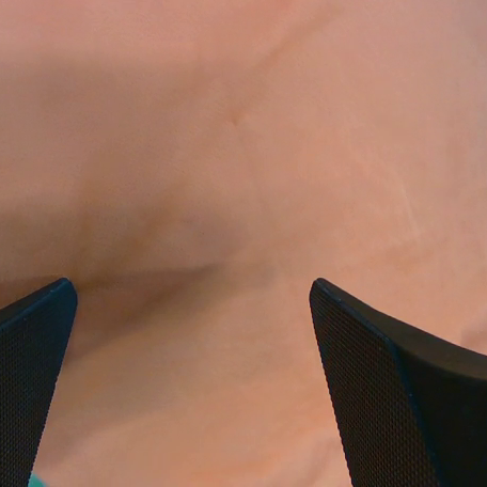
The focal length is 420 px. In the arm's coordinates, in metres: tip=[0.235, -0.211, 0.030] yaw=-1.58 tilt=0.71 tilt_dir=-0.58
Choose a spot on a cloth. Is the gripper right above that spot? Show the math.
Cloth: pixel (193, 145)
Spot straight below the gripper: (168, 268)
Gap right in the picture ≈ 0.012 m
Gap up in the picture ≈ 0.048 m
Picture right, in the arm's axes = (cos(yaw), sin(yaw)) = (cos(-1.58), sin(-1.58)) = (-0.009, -1.000)
Picture up, in the arm's axes = (-sin(yaw), cos(yaw)) = (1.000, -0.009)
Move = gap right × picture right + gap up × picture up = 0.012 × (-0.009, -1.000) + 0.048 × (1.000, -0.009) = (0.048, -0.012) m
New position = tip + move = (0.235, -0.211) + (0.048, -0.012) = (0.283, -0.223) m
Distance to move = √(0.048² + (-0.012)²) = 0.049 m
Lined up (within 0.02 m)? 0.049 ≥ 0.02, so no
